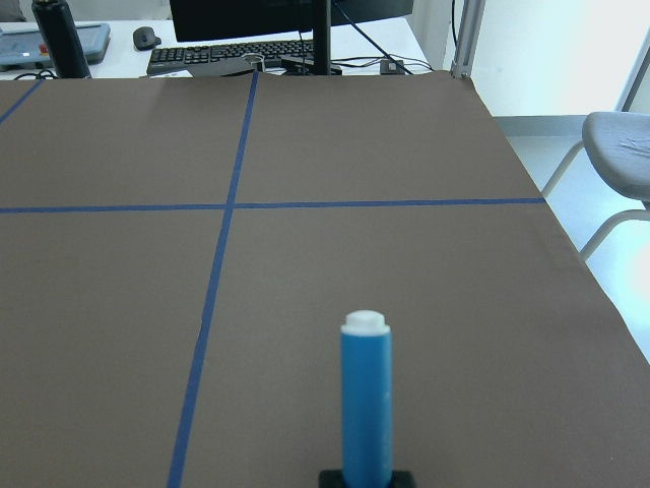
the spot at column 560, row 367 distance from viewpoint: 421 mm.
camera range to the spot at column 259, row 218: 576 mm.
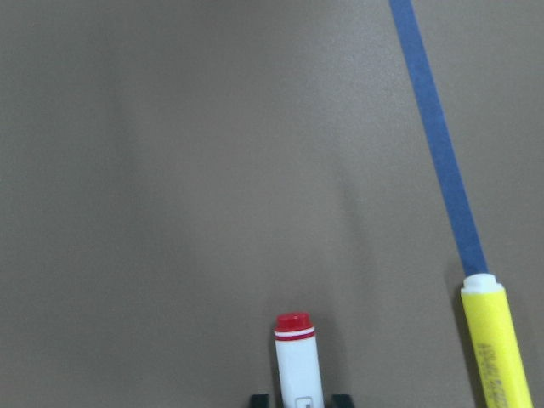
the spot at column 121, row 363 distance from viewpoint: 160 mm.
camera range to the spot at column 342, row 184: 170 mm.
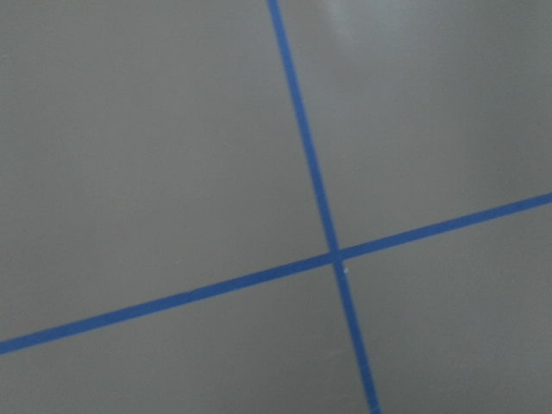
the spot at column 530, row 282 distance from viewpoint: 392 mm.
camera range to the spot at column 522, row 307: 387 mm.
